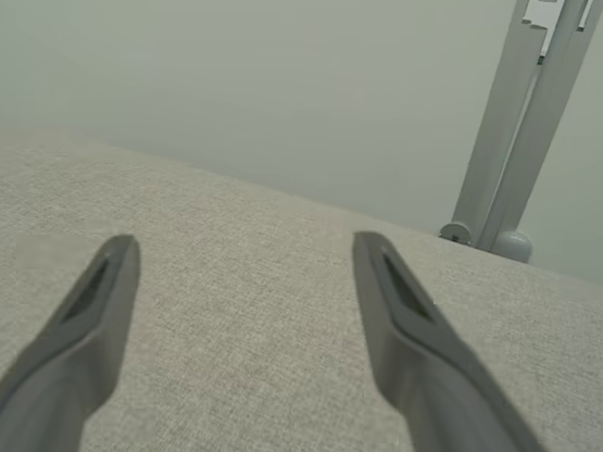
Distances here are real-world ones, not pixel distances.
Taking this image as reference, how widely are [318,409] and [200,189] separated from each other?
20.6cm

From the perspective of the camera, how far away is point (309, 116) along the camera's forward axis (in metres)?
0.65

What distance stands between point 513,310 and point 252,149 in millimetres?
464

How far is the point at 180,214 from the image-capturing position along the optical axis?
13.77 inches

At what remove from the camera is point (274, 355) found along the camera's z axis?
0.25 m

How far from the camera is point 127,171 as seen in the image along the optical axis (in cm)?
39.7

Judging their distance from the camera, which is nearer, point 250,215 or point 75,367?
point 75,367

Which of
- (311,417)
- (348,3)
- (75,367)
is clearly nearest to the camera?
(75,367)

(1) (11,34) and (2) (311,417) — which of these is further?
(1) (11,34)

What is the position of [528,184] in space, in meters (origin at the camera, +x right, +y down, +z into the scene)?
(0.234, -0.044, 0.595)

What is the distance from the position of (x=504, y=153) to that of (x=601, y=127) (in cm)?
8.9

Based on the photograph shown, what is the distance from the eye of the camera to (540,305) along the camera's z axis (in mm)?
291

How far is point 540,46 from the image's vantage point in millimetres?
527

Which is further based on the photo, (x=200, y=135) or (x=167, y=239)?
(x=200, y=135)

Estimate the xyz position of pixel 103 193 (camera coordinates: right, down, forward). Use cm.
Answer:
(-14.0, -2.2, 36.3)

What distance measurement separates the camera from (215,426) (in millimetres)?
213

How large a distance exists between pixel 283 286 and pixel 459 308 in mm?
90

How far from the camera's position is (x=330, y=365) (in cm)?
24.5

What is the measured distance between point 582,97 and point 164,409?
1.609 ft

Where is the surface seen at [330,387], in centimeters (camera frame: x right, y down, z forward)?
(1.1, 6.9, 23.3)

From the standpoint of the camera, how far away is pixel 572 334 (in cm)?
27.5

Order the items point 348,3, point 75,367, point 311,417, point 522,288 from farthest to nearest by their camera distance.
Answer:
point 348,3 → point 522,288 → point 311,417 → point 75,367

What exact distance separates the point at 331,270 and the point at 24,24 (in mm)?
648
